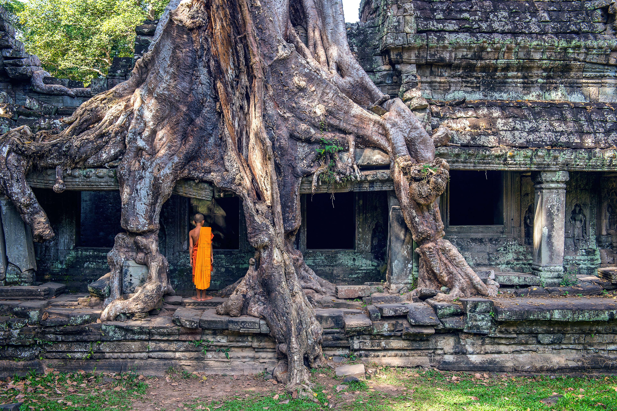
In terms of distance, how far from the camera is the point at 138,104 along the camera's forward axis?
6445mm

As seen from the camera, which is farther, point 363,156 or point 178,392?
point 363,156

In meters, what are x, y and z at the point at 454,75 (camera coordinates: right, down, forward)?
(2.70, -2.40, 7.85)

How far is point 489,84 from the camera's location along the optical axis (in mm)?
7934

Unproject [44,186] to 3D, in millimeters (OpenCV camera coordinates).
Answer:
(-4137, -303, 6645)

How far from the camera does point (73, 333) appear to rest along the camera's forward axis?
5.57 meters

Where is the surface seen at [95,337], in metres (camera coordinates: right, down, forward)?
(-2.79, 1.73, 5.56)

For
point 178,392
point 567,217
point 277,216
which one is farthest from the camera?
point 567,217

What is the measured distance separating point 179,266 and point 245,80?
3.71 m

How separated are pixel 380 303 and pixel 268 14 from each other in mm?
4680

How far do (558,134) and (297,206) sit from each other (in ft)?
14.4

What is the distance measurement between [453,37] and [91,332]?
7412 mm

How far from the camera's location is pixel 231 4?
5859 millimetres

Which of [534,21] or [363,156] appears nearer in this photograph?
[363,156]

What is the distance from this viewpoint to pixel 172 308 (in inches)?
245

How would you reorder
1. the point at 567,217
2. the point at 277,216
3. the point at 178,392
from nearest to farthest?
the point at 178,392 → the point at 277,216 → the point at 567,217

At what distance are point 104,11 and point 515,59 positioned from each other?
15.1 metres

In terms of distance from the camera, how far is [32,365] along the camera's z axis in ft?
18.1

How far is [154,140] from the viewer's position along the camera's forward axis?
20.8ft

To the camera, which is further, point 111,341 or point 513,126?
point 513,126

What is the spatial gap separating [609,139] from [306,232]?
17.6 ft

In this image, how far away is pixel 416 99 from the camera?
6711 millimetres

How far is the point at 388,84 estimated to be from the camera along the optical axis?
25.6 feet
